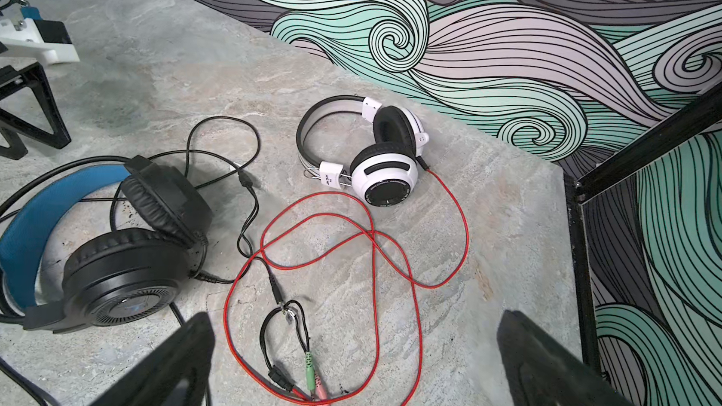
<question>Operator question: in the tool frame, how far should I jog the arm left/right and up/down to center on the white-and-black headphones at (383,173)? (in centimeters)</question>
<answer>4.1 cm right; 10.2 cm down</answer>
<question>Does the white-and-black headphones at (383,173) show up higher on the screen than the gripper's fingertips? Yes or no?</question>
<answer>yes</answer>
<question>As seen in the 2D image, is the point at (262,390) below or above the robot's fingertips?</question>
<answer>below</answer>
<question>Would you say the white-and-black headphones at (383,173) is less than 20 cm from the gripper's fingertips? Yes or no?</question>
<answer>no</answer>
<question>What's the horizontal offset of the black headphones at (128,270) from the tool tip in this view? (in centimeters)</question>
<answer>19.3 cm left</answer>
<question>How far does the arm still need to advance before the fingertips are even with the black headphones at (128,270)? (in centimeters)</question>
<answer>approximately 12.3 cm</answer>
